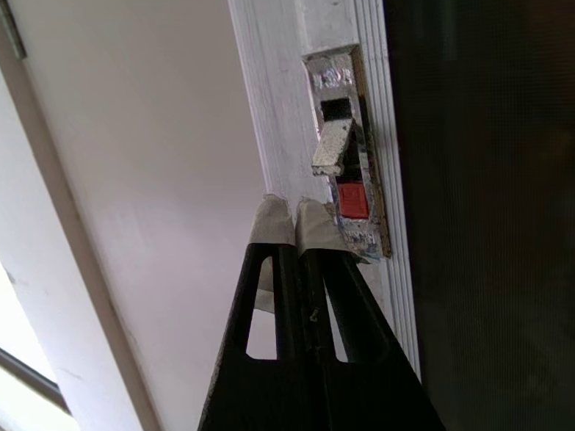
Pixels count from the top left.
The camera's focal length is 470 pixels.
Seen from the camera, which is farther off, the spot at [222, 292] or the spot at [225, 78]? spot at [222, 292]
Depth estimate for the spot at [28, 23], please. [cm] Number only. 64.5
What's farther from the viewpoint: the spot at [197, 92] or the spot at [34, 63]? spot at [34, 63]
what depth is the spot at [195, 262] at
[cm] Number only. 64.6
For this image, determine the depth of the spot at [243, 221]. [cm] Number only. 55.0
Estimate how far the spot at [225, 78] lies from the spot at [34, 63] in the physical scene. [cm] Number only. 37.8
